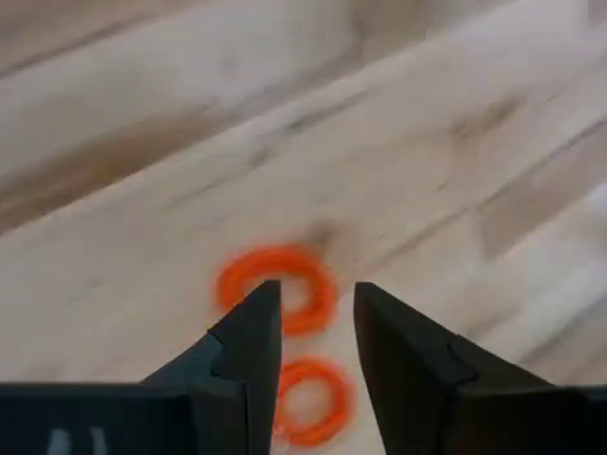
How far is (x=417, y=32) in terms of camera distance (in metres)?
0.20

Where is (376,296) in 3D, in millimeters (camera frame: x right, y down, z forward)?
(17, 16, 95)

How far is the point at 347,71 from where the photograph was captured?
0.18m

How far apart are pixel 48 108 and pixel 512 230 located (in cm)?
25.8

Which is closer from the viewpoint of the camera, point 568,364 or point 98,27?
point 98,27

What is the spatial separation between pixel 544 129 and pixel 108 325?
0.861 ft

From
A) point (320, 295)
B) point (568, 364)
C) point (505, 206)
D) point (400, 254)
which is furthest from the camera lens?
point (568, 364)

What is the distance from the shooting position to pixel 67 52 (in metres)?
0.14

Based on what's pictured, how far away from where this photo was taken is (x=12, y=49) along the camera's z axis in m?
0.13

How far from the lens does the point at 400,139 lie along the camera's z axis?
206 millimetres

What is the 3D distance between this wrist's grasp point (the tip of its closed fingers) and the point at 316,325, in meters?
0.10

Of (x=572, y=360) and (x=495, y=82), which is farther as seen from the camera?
(x=572, y=360)

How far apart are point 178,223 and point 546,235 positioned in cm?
24.4

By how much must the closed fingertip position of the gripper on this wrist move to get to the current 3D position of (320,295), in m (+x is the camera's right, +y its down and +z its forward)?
(0.002, 0.013, 0.091)

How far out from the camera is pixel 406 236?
224mm

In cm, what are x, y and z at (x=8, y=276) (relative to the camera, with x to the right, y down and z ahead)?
(-10.7, 1.8, 14.3)

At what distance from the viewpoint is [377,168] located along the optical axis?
204 mm

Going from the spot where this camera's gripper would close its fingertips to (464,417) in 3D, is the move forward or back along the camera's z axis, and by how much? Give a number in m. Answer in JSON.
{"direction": "back", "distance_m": 0.053}

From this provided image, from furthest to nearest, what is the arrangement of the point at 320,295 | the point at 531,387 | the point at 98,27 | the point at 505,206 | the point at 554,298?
the point at 554,298 → the point at 505,206 → the point at 320,295 → the point at 98,27 → the point at 531,387

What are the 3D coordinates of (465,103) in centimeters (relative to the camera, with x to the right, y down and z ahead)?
(8.6, -6.6, 21.9)

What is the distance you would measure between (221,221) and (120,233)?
0.134ft

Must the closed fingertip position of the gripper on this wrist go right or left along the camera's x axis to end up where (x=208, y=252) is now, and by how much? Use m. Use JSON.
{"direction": "left", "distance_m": 0.047}

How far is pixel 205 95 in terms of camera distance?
159mm

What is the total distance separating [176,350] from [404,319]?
129mm

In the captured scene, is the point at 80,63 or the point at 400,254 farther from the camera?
the point at 400,254

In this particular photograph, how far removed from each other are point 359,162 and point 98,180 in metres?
0.12

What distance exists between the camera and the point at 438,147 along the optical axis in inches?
8.59
